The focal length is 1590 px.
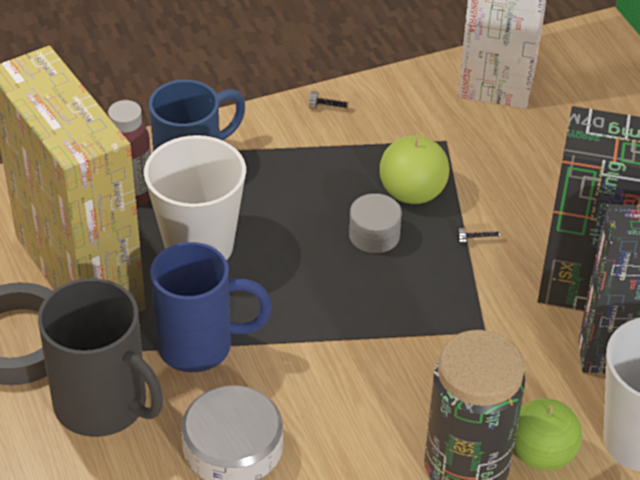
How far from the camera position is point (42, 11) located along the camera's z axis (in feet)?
10.206

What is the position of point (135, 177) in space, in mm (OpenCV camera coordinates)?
(-176, -60, 1516)

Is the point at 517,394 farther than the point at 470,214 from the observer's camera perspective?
No

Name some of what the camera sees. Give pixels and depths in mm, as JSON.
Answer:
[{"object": "cup", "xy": [196, 182], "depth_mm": 1497}, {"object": "bolt", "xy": [326, 101], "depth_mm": 1638}]

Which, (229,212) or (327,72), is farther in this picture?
(327,72)

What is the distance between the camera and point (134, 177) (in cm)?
151.5

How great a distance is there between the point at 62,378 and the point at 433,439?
0.309 meters

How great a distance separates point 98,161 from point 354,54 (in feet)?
5.857

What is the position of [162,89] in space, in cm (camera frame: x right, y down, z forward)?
(-15.3, -14.6, 153.6)

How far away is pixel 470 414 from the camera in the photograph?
4.038ft

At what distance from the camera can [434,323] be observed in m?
1.448

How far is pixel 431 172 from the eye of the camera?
151.2 cm

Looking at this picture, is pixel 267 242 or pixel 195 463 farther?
pixel 267 242

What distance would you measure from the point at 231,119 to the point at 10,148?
0.988ft

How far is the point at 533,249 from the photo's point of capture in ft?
4.973

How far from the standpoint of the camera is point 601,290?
1332 millimetres

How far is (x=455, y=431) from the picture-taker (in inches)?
49.34

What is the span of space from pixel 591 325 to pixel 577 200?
0.109 m
